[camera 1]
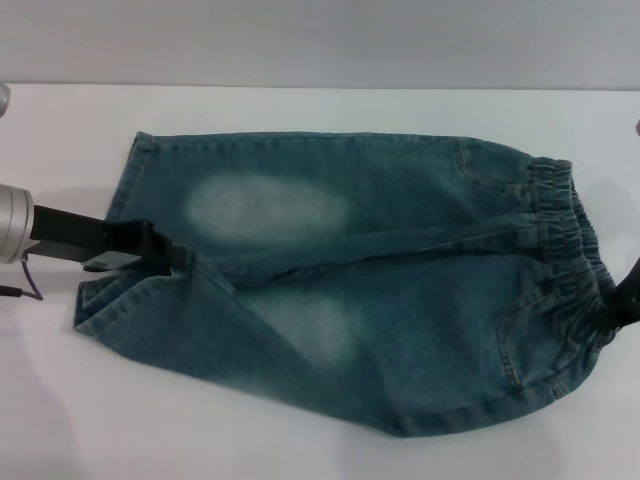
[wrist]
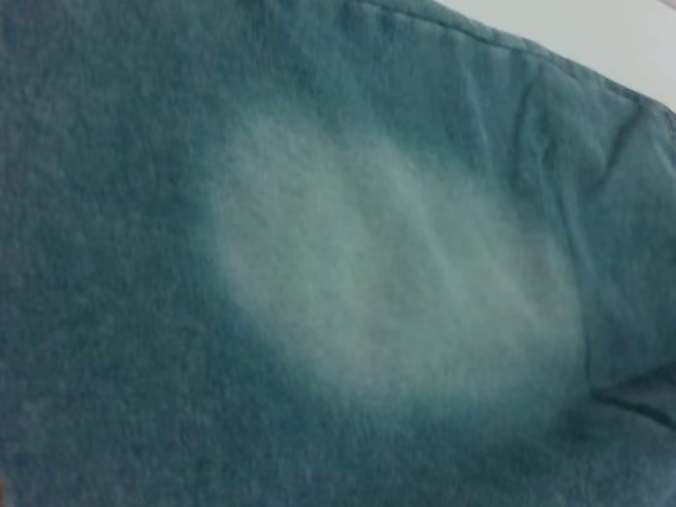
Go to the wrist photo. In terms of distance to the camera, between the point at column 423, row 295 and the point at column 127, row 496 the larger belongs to the point at column 423, row 295.
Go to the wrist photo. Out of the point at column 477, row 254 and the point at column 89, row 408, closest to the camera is the point at column 89, row 408.
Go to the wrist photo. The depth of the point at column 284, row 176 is 10.2 inches.
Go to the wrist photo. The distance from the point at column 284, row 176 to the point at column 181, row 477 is 3.9 inches.
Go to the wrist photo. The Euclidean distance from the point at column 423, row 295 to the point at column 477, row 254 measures 1.5 inches.
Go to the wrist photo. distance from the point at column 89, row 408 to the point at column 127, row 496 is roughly 0.8 inches
